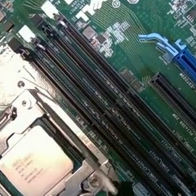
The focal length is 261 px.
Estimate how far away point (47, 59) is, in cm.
16.8
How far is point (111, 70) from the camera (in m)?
0.163
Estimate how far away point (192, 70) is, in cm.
15.0
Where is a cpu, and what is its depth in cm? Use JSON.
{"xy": [33, 163], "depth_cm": 16.9}
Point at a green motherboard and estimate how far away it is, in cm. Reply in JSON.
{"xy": [150, 35], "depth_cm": 14.7}
